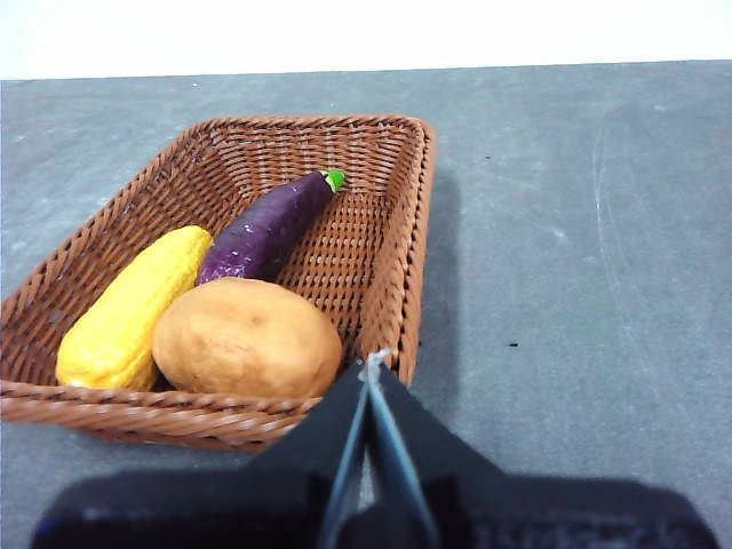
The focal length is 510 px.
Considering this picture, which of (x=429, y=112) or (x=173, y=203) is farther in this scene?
(x=429, y=112)

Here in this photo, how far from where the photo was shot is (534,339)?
29.0 cm

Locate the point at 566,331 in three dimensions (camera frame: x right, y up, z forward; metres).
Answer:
(0.109, -0.033, 0.294)

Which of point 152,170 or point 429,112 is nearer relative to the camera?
point 152,170

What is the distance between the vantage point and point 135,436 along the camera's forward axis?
0.233 m

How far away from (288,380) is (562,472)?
0.126 metres

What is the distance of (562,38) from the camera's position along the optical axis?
66.3cm

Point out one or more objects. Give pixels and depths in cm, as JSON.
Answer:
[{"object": "brown wicker basket", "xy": [395, 246], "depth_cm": 27.4}, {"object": "orange-brown potato", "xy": [246, 340], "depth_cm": 20.6}, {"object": "yellow corn cob", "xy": [132, 307], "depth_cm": 24.7}]

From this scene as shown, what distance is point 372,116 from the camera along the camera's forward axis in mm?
395

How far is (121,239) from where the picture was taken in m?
0.303

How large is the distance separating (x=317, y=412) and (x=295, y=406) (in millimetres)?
84

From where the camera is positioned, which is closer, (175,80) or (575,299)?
(575,299)

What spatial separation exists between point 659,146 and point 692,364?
10.71 inches

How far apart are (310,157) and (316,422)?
1.106 feet

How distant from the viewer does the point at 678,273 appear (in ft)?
1.079

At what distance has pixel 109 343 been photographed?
0.754ft

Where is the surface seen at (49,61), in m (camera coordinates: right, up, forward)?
(-0.465, 0.303, 0.738)

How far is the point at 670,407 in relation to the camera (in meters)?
0.250
